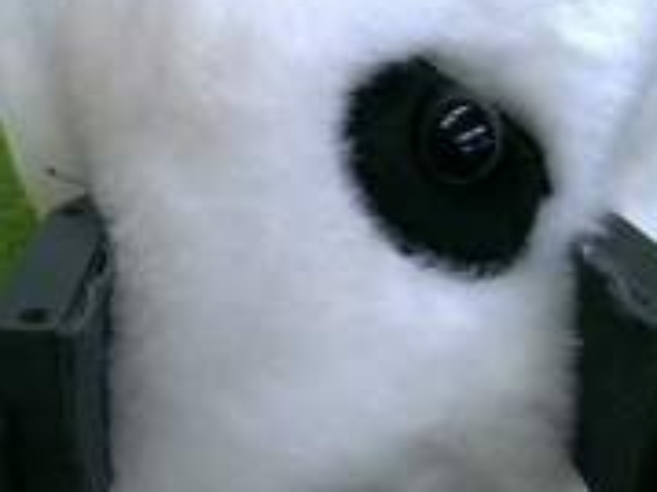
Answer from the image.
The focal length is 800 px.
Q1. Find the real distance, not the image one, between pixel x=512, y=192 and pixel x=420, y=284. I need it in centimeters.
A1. about 1.6 cm

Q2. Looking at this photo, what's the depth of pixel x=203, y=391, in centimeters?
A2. about 9.3 cm

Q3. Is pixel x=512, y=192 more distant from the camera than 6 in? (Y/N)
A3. N

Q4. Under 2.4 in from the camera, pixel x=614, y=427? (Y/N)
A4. N

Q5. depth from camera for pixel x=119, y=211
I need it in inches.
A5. about 3.5 in

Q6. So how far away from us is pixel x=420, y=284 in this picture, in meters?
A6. about 0.094 m

